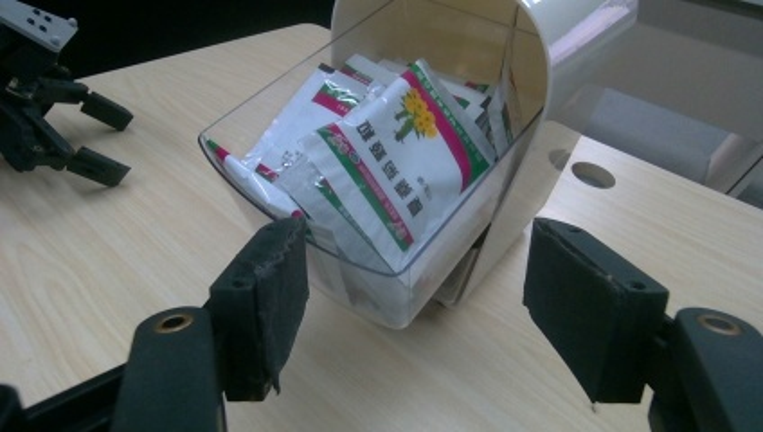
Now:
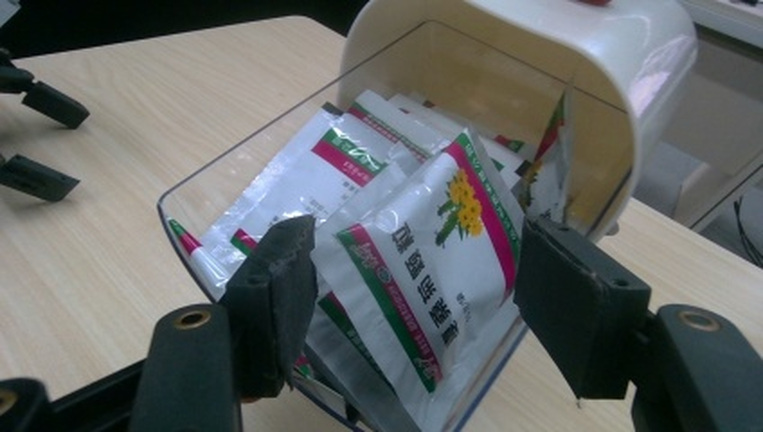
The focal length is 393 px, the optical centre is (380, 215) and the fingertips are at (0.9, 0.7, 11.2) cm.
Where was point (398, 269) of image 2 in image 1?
[364, 152]
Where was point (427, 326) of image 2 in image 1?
[393, 197]
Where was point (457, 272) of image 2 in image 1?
[417, 162]
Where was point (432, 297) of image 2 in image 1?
[396, 177]
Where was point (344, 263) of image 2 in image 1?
[324, 149]
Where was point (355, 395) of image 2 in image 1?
[348, 251]
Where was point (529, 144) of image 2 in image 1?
[492, 85]
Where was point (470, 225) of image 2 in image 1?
[426, 130]
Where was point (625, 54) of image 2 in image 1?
out of view
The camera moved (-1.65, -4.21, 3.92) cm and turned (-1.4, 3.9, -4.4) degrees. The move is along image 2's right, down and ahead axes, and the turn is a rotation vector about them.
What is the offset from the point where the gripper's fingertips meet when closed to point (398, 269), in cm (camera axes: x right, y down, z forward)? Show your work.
Match in image 1: (364, 152)
Lens distortion: small
Corrected for the turn = (364, 152) rotated by (1.4, -3.9, 4.4) degrees = (342, 140)
Disparity in y = 140 - 269 = -129 px
Pixels from centre = 140 - 215 = -75 px
Depth = (focal length * move down - pixels from centre * move ahead) / disparity = (393 * (-4.21) - (-75) * 3.92) / (-129) = (-1654.53 - (-294)) / (-129) = -1360.53 / (-129) = 10.5 cm
Right of the camera = (x - centre x) * depth / focal length = (398 - 380) * 10.5 / 393 = 0.5 cm
Down from the camera = (y - centre y) * depth / focal length = (269 - 215) * 10.5 / 393 = 1.4 cm
Offset = (right, down, depth) - fingertips = (0.5, 1.4, 10.5) - (0.9, 0.7, 11.2) = (-0.4, 0.7, -0.7) cm
If I closed now, would that point be between the fingertips? yes
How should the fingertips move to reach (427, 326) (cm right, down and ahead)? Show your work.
Match in image 1: (393, 197)
Lens distortion: small
Corrected for the turn = (393, 197) rotated by (1.4, -3.9, 4.4) degrees = (368, 187)
Disparity in y = 187 - 326 = -139 px
Pixels from centre = 187 - 215 = -28 px
Depth = (focal length * move down - pixels from centre * move ahead) / disparity = (393 * (-4.21) - (-28) * 3.92) / (-139) = (-1654.53 - (-109.76)) / (-139) = -1544.77 / (-139) = 11.1 cm
Right of the camera = (x - centre x) * depth / focal length = (427 - 380) * 11.1 / 393 = 1.3 cm
Down from the camera = (y - centre y) * depth / focal length = (326 - 215) * 11.1 / 393 = 3.1 cm
Offset = (right, down, depth) - fingertips = (1.3, 3.1, 11.1) - (0.9, 0.7, 11.2) = (0.4, 2.4, -0.1) cm
If I closed now, would that point be between the fingertips? no
